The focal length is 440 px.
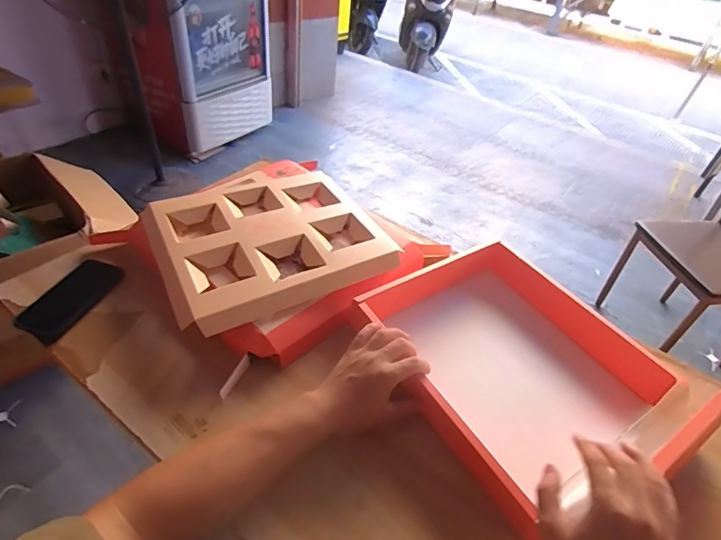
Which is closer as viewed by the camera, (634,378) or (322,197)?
(634,378)

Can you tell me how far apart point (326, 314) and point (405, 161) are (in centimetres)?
231.3

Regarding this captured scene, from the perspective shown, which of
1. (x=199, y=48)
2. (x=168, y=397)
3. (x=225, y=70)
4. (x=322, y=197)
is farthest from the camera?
(x=225, y=70)

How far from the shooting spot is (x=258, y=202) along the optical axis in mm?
864

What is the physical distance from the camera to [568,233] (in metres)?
2.41

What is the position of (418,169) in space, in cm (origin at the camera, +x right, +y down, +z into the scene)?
(36.2, -63.1, 278.0)

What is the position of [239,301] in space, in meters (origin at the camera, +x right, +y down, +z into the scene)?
(-0.177, 0.047, 0.649)

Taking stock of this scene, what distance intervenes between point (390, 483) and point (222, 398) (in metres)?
0.25

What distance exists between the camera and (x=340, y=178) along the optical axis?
8.443 feet

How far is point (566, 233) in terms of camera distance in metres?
2.41

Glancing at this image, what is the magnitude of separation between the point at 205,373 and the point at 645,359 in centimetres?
63.5

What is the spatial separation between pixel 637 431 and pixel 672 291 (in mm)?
1742

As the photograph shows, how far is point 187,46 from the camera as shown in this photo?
7.100ft

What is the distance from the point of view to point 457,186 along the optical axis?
267.5 centimetres

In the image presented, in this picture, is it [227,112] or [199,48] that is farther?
[227,112]

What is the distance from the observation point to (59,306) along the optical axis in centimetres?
67.9

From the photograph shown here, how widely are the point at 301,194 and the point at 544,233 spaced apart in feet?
6.12

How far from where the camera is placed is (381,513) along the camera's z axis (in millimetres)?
511

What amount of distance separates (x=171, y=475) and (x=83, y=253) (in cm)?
49.5

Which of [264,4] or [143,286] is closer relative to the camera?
[143,286]

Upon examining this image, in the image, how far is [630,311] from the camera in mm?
1936

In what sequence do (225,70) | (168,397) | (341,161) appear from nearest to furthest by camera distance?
(168,397), (225,70), (341,161)

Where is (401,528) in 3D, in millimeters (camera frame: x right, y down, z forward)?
(46, 290, 500)
